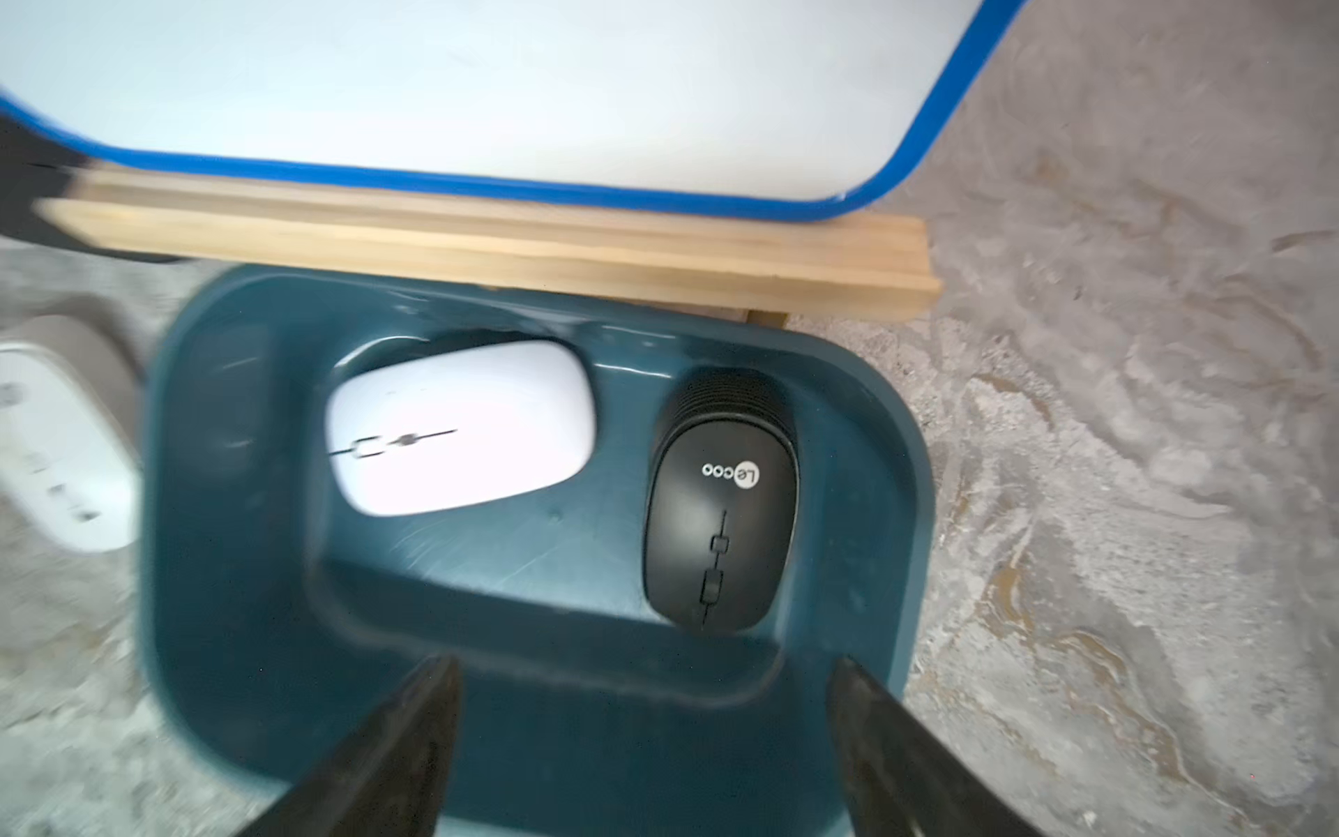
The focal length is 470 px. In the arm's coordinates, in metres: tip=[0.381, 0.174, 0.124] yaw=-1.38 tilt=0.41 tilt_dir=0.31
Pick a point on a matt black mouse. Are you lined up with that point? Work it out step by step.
Matt black mouse: pixel (722, 460)
Going straight down, the gripper lands at: (657, 538)
Offset right in the image ≈ 0.025 m
Offset up in the image ≈ 0.030 m
Image right, in the arm's axes = (cos(yaw), sin(yaw)) = (cos(-1.38), sin(-1.38)) = (0.190, -0.982)
Image up, in the arm's axes = (-sin(yaw), cos(yaw)) = (0.982, 0.190)
Move = offset right * image right + offset up * image up = 0.025 * (0.190, -0.982) + 0.030 * (0.982, 0.190) = (0.034, -0.019) m
Target = tip + move = (0.381, 0.174) + (0.034, -0.019) = (0.415, 0.155) m
Length of the move = sqrt(0.034^2 + (-0.019)^2) = 0.039 m
Lined up (within 0.02 m)? 0.039 >= 0.02, so no
